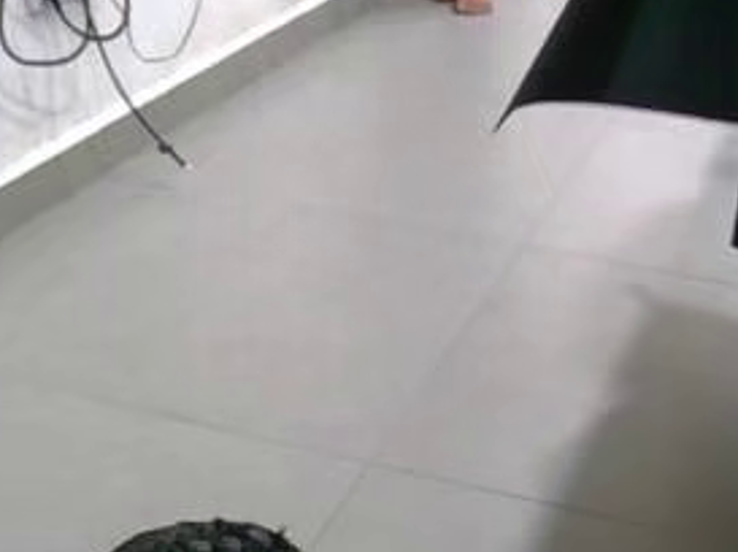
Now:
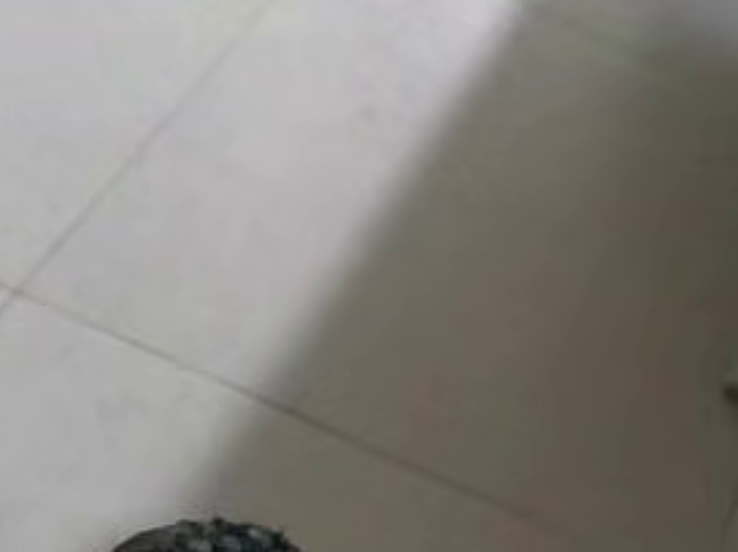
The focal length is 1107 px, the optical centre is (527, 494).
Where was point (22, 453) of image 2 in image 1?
out of view
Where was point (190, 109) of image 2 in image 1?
out of view
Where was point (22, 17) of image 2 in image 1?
out of view
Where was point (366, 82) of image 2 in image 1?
out of view
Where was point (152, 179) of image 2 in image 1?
out of view
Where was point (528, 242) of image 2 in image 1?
out of view
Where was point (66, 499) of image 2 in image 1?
out of view
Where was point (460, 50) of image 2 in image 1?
out of view
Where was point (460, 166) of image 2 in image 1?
out of view
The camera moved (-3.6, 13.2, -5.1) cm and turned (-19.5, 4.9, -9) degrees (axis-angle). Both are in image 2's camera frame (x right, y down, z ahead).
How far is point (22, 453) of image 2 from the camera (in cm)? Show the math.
Match in image 1: out of view, so can't triangulate
Depth by eye: about 79.3 cm
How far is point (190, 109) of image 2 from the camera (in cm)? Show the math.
Match in image 1: out of view, so can't triangulate
Depth by eye: about 96.9 cm
